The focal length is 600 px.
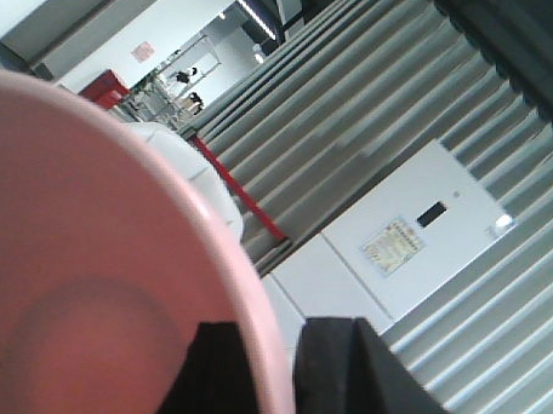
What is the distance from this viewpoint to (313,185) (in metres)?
3.814

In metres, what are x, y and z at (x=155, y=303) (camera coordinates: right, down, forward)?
(-0.030, 0.024, 0.150)

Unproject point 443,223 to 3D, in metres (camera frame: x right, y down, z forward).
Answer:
(0.802, 0.078, 2.886)

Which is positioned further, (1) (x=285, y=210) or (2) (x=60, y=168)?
(1) (x=285, y=210)

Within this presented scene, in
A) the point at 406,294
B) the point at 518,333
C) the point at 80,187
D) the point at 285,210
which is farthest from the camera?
the point at 285,210

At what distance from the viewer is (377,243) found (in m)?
2.931

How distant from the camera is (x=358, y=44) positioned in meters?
3.869

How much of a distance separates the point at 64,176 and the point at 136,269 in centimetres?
2.9

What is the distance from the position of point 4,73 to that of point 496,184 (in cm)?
375.7

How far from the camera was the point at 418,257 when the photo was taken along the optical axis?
288.3 centimetres

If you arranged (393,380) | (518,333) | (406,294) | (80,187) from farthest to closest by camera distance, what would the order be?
1. (518,333)
2. (406,294)
3. (80,187)
4. (393,380)

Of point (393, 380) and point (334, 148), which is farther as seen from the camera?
point (334, 148)

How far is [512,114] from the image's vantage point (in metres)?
3.655

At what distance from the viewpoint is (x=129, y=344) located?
15.3 cm

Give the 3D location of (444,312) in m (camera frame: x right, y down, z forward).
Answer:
(0.969, 0.612, 3.474)

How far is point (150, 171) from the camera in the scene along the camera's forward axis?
102mm

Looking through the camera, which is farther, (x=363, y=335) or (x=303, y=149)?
(x=303, y=149)

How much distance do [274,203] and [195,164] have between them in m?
2.338

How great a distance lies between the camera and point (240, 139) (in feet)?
12.951

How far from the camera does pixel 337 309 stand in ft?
9.523

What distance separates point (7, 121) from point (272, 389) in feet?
0.262

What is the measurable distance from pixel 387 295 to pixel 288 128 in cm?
146.1

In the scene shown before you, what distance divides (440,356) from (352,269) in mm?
948
